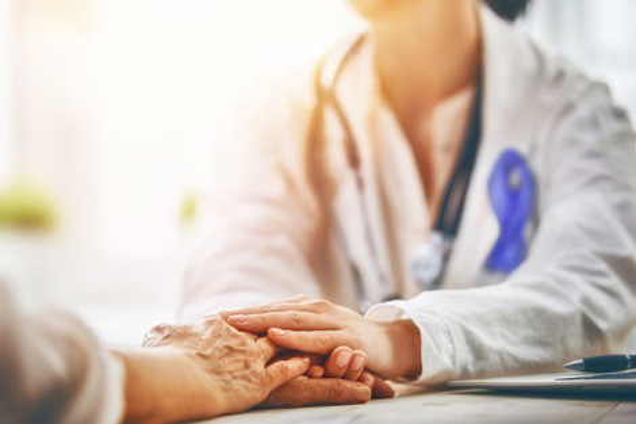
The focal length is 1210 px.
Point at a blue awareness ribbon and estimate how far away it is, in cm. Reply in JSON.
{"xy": [510, 210], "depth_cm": 109.1}
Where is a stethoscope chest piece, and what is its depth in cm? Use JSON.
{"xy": [430, 262], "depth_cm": 109.8}
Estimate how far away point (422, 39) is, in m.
1.140
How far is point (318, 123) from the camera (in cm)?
115.3
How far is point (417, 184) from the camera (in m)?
1.120
